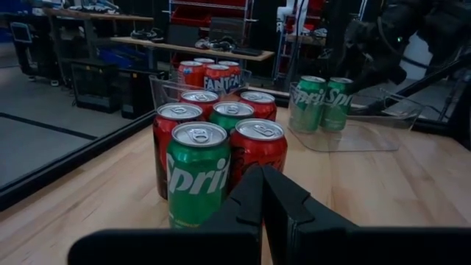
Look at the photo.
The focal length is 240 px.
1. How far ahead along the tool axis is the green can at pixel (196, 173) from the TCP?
101 millimeters
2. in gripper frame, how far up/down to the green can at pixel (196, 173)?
down by 55 millimeters
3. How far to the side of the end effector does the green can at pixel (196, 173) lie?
left by 48 millimeters
